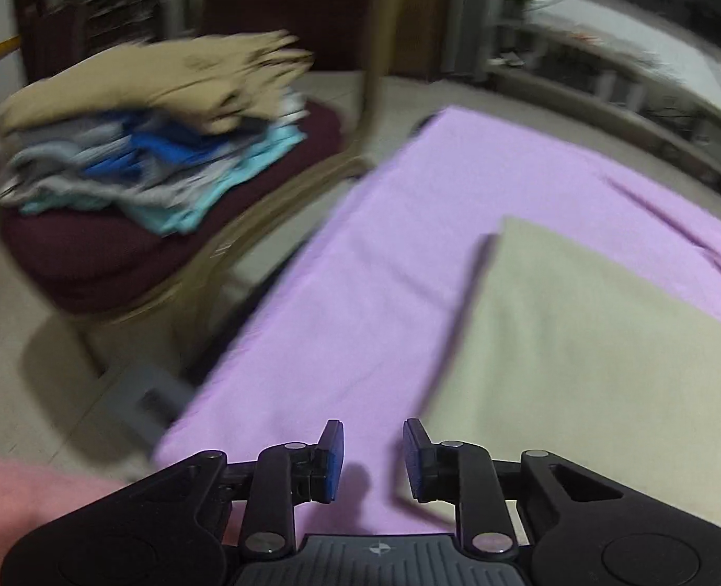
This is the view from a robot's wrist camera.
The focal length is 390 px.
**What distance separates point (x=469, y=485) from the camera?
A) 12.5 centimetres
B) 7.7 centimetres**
B) 7.7 centimetres

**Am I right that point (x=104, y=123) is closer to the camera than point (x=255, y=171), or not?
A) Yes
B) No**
A) Yes

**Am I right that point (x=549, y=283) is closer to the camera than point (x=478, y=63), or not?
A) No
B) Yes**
B) Yes

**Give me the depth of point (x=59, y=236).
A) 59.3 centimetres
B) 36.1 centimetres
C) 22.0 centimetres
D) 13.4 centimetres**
C) 22.0 centimetres

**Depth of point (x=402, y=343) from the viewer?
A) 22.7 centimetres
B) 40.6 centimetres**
A) 22.7 centimetres

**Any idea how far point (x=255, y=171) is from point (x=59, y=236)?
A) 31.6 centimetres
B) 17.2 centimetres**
B) 17.2 centimetres

